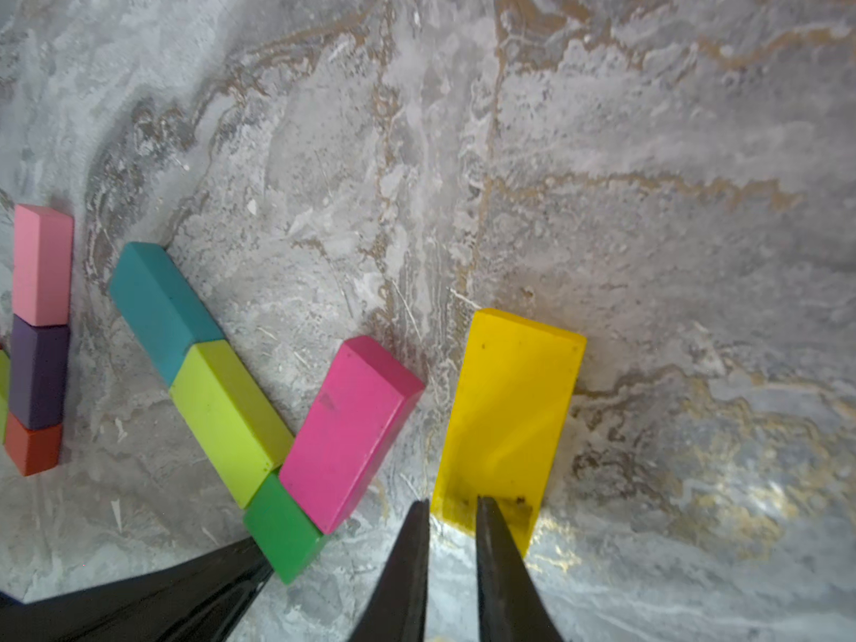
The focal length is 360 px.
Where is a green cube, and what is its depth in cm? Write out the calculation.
Pixel: (283, 528)
Opposite edges: (256, 493), (308, 564)
Size in the image = sqrt((308 - 256)^2 + (564 - 493)^2) = 88 px
True size: about 3.2 cm
Depth = focal length * true size / size in the image = 360 * 3.2 / 88 = 13.1 cm
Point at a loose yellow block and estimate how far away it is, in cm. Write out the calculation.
Pixel: (510, 411)
Opposite edges: (450, 416), (557, 446)
Size in the image = sqrt((557 - 450)^2 + (446 - 416)^2) = 111 px
True size: about 3.1 cm
Depth = focal length * true size / size in the image = 360 * 3.1 / 111 = 10.1 cm
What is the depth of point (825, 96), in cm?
8.0
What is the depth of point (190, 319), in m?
0.156
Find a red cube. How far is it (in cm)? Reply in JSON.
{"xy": [34, 447], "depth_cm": 22.2}
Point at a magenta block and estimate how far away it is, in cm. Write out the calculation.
Pixel: (350, 434)
Opposite edges: (300, 507), (391, 355)
Size in the image = sqrt((391 - 300)^2 + (507 - 355)^2) = 177 px
True size: about 6.3 cm
Depth = focal length * true size / size in the image = 360 * 6.3 / 177 = 12.8 cm
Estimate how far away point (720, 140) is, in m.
0.088
